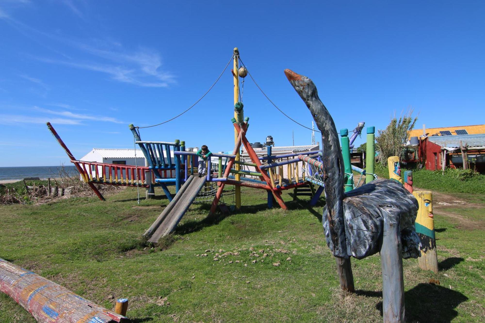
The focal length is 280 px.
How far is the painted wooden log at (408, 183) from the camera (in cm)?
482.4
